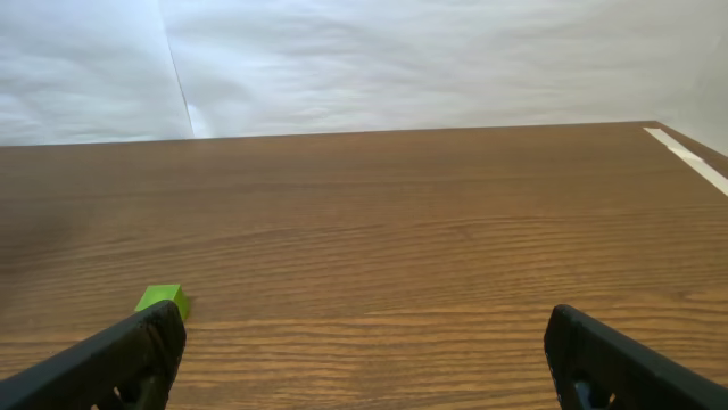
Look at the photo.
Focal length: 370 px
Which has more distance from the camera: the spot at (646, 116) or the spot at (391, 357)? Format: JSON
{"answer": "spot at (646, 116)"}

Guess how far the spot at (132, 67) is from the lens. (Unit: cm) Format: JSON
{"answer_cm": 55.8}

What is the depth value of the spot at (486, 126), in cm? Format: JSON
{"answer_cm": 64.1}

